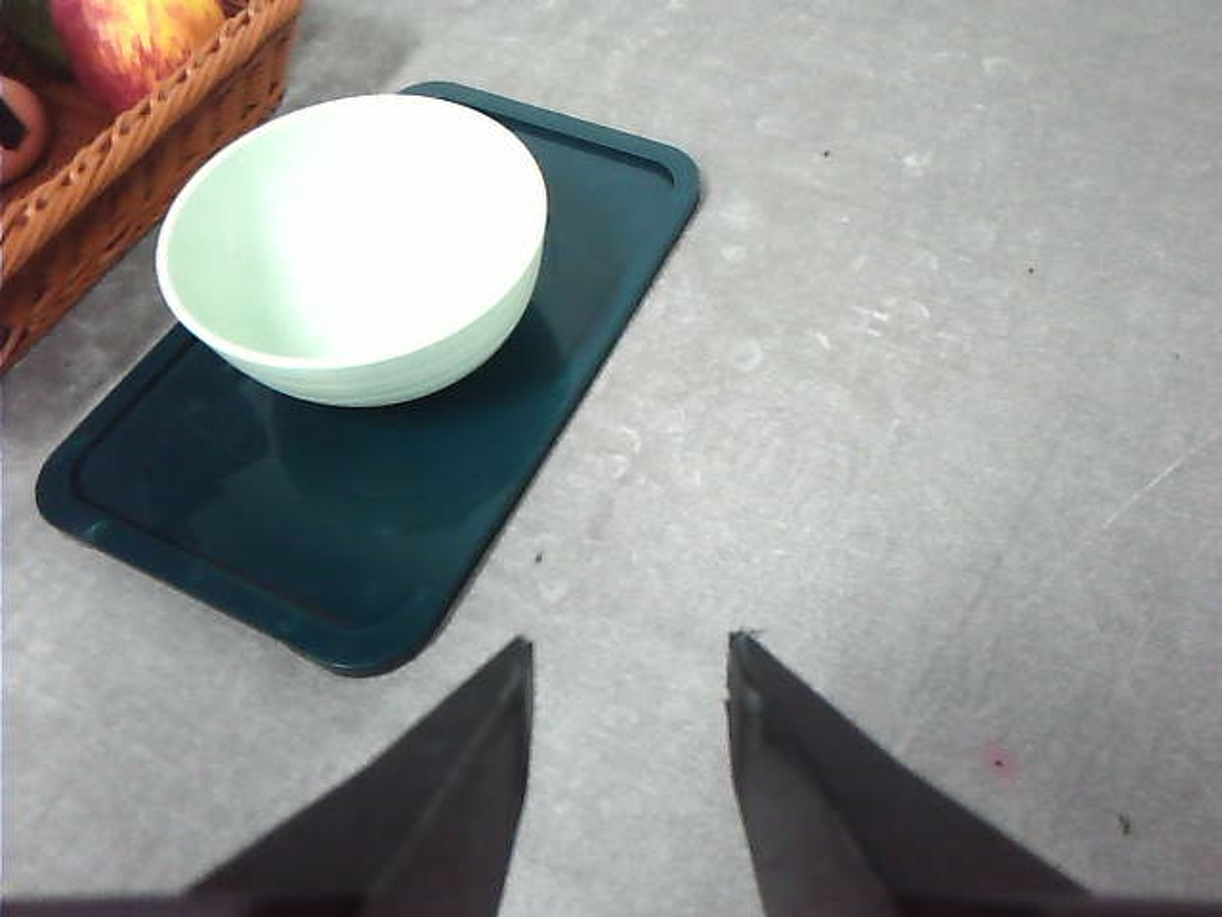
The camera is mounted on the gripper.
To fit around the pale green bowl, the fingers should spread thirteen centimetres.
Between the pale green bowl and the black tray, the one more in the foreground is the black tray.
